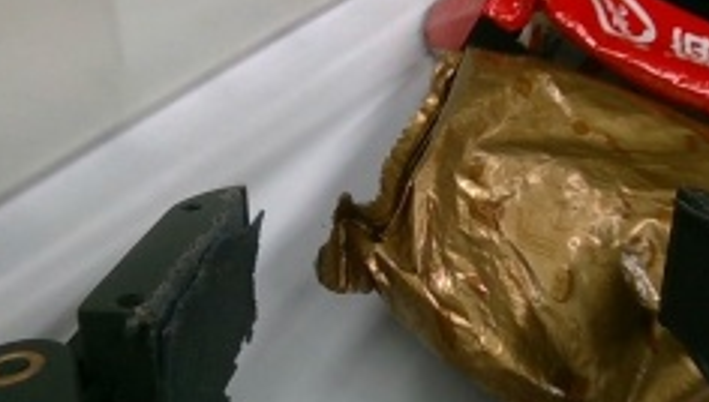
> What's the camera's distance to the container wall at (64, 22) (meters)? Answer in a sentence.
It's roughly 0.103 m from the lens.
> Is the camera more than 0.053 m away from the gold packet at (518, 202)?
Yep.
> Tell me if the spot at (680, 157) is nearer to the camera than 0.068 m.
Nope.
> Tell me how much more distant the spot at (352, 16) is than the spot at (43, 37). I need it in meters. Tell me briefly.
0.072 m.
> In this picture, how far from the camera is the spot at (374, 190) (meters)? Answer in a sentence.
That's 0.144 m.
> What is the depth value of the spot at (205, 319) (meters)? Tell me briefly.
0.077 m or so.
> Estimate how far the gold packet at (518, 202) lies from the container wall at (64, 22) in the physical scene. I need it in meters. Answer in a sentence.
That's roughly 0.077 m.
